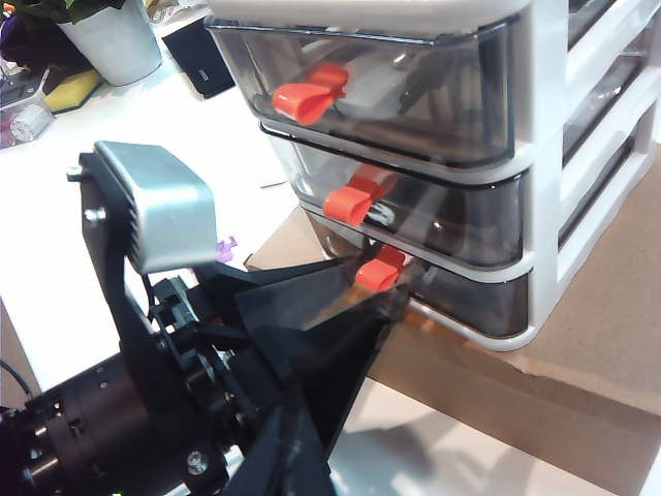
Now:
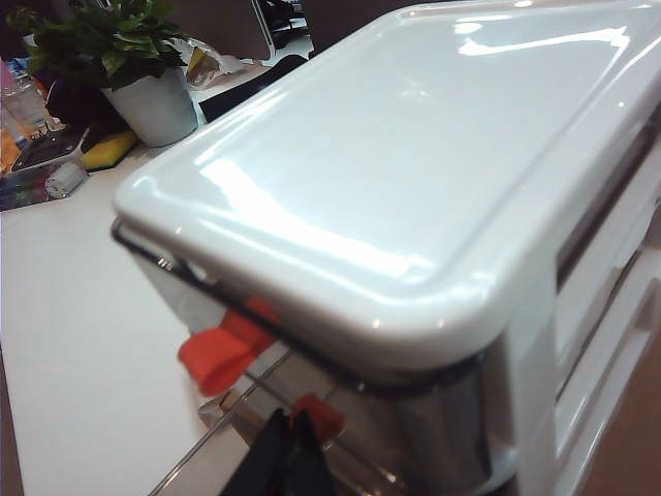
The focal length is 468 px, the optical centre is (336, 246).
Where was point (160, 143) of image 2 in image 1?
[126, 80]
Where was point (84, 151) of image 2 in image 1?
[46, 93]
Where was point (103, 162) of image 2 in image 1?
[69, 103]
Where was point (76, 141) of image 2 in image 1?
[37, 83]
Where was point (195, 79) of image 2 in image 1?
[154, 15]
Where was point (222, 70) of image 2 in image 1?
[182, 5]
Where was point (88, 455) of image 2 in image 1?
[102, 356]
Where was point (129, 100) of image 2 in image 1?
[90, 35]
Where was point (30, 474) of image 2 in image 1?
[46, 380]
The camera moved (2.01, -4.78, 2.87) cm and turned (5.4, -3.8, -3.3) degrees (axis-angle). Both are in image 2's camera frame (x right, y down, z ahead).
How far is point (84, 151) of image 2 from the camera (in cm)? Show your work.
In image 1: (46, 93)
Lens distortion: small
Corrected for the turn = (46, 93) rotated by (-5.4, 3.8, 3.3) degrees = (102, 131)
Parallax in y = 131 - 151 = -20 px
Pixels from centre = 131 - 246 = -115 px
Depth = (focal length * move down - pixels from centre * move ahead) / parallax = (468 * (-4.78) - (-115) * 2.87) / (-20) = (-2237.04 - (-330.05)) / (-20) = -1906.99 / (-20) = 95.3 cm
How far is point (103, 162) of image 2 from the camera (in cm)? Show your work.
In image 1: (69, 103)
Lens distortion: small
Corrected for the turn = (69, 103) rotated by (-5.4, 3.8, 3.3) degrees = (121, 141)
Parallax in y = 141 - 162 = -21 px
Pixels from centre = 141 - 246 = -105 px
Depth = (focal length * move down - pixels from centre * move ahead) / parallax = (468 * (-4.78) - (-105) * 2.87) / (-21) = (-2237.04 - (-301.35)) / (-21) = -1935.69 / (-21) = 92.2 cm
